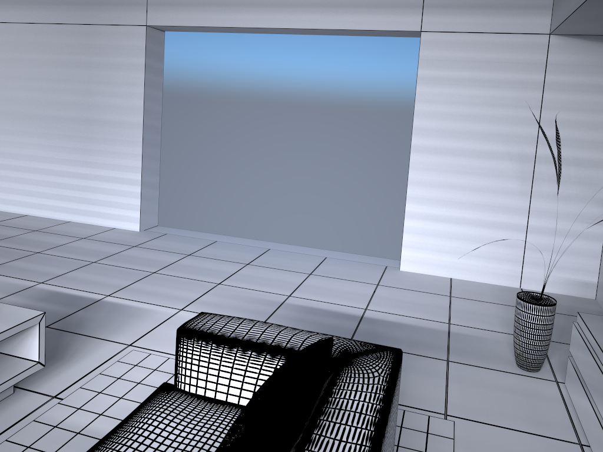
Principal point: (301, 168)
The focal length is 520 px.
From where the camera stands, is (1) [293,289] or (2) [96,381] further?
(1) [293,289]

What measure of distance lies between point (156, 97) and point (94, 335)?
3204mm

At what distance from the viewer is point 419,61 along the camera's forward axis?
185 inches

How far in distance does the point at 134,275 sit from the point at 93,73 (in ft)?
8.40

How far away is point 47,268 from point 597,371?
13.1 ft

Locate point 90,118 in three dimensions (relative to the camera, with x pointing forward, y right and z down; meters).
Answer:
(5.76, -2.34, -0.56)

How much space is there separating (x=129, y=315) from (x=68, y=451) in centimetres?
139

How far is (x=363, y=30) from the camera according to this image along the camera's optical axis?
4859mm

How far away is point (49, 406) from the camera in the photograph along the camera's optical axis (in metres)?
2.42

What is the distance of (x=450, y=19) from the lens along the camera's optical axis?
4.60m

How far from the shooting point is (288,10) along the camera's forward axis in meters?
5.01

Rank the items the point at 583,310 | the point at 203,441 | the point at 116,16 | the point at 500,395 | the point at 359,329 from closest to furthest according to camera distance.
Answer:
the point at 203,441
the point at 500,395
the point at 359,329
the point at 583,310
the point at 116,16

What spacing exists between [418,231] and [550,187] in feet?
3.91

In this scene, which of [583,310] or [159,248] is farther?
[159,248]

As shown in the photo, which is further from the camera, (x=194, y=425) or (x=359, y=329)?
(x=359, y=329)

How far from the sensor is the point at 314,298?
4.03 meters

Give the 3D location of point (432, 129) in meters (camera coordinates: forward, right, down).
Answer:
(4.72, 1.19, -0.35)

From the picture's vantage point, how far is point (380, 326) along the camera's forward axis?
11.7 feet

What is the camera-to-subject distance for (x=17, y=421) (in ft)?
7.52

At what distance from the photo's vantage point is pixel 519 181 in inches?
179

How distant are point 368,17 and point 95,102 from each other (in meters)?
3.11

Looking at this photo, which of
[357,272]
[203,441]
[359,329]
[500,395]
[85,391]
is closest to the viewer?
[203,441]

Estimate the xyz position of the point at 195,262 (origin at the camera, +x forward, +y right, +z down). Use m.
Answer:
(4.76, -0.97, 0.86)
